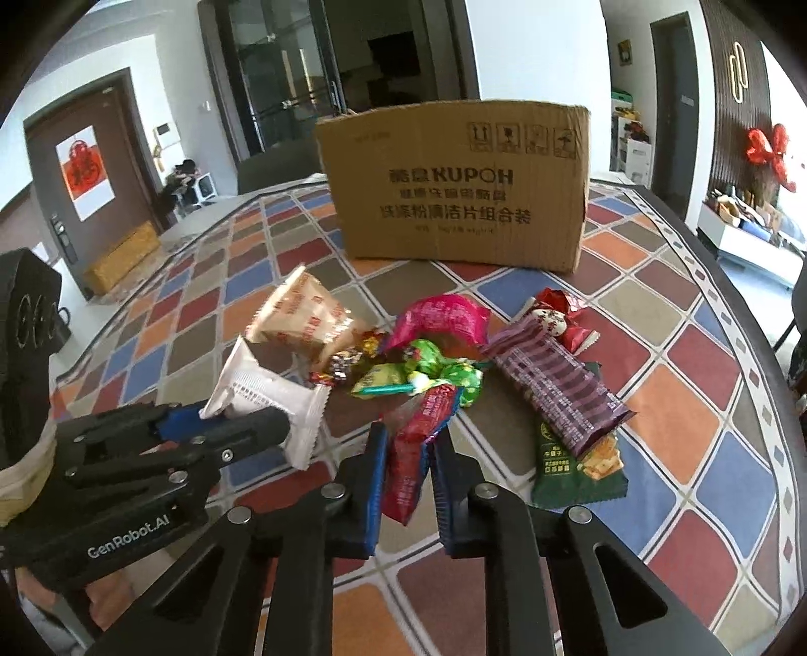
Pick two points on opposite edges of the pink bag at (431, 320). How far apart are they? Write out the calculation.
Actual size ≈ 6.0 cm
Edges: (396, 321), (489, 320)
Apparent size = √((489 - 396)² + (321 - 320)²) = 93 px
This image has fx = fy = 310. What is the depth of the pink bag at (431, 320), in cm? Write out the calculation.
Depth = focal length × actual size / apparent size = 310 × 6.0 / 93 = 20.0 cm
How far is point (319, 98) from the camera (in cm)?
126.1
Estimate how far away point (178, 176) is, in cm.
149.3
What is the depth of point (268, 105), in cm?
132.2
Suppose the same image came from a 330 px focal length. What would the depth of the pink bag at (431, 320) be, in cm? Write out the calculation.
Depth = focal length × actual size / apparent size = 330 × 6.0 / 93 = 21.3 cm
